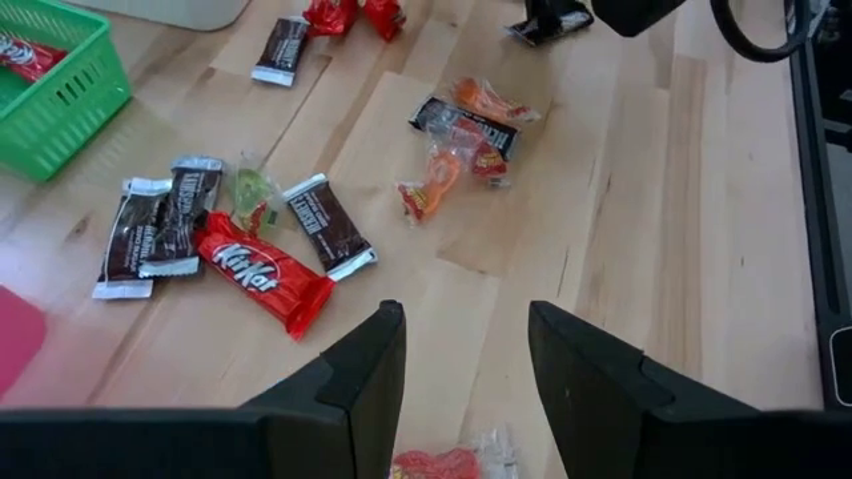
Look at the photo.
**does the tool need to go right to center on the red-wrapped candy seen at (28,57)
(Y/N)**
N.

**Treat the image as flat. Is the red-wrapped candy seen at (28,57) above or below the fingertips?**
Above.

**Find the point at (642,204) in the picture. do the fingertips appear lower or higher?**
Lower.

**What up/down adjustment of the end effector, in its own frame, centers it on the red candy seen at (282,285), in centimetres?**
down by 5.0

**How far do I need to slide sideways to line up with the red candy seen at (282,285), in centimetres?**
left by 9.3

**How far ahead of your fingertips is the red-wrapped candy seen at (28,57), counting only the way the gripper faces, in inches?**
9.1

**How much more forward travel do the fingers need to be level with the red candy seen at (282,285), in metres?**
0.123

